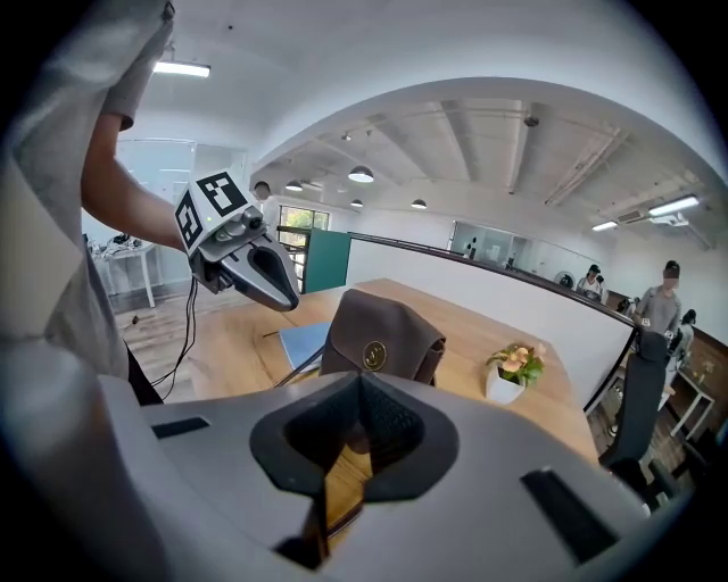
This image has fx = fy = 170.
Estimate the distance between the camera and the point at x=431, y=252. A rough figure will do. The point at x=431, y=252 appears at a camera distance of 94 cm.
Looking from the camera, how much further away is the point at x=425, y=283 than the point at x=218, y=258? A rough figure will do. From the camera, the point at x=425, y=283 is more distant than the point at x=218, y=258 by 82 cm.
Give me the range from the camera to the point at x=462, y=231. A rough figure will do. The depth at the point at x=462, y=231 is 605 cm.
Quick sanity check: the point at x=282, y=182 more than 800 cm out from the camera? No.
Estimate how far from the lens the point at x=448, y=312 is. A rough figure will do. The point at x=448, y=312 has a depth from the camera of 75 cm.
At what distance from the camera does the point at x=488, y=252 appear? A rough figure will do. The depth of the point at x=488, y=252 is 571 cm.
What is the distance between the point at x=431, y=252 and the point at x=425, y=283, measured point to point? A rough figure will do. A string stretched from the point at x=431, y=252 to the point at x=425, y=283 would measure 18 cm.
